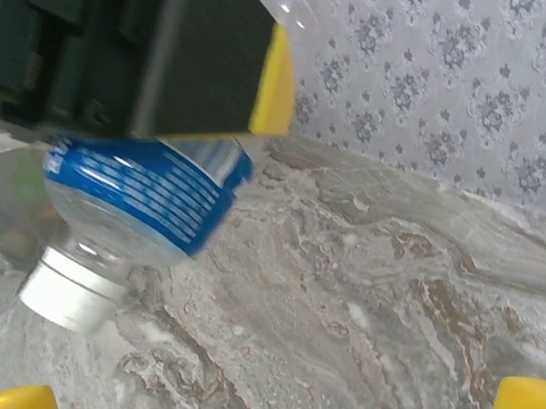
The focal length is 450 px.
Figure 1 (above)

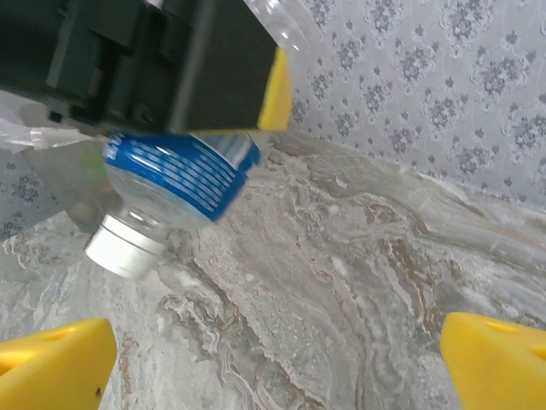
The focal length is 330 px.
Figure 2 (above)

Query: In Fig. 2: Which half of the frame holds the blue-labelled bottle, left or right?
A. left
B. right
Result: A.
